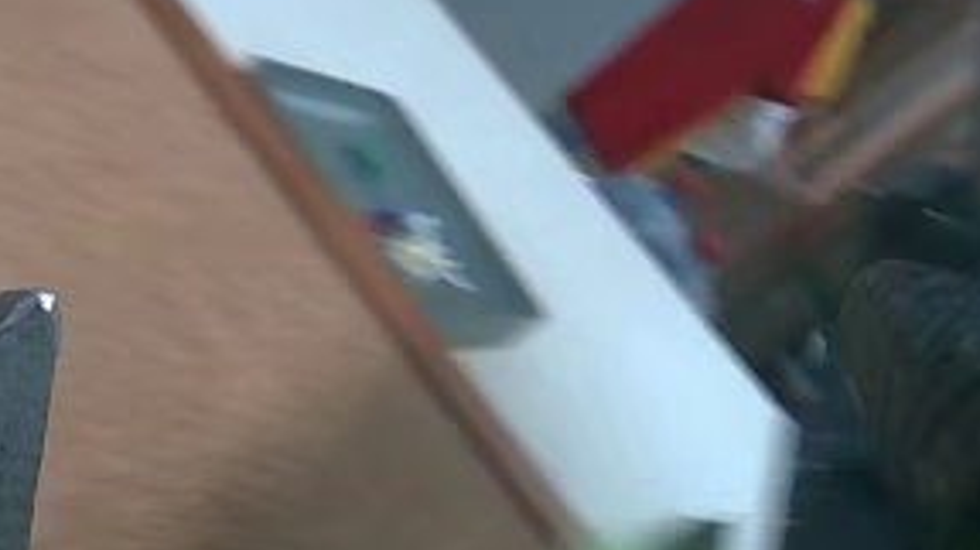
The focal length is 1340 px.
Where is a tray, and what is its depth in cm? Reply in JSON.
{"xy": [404, 199], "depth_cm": 40.0}
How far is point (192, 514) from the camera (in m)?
0.21
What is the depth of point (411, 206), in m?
0.40
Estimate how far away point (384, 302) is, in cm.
31.8
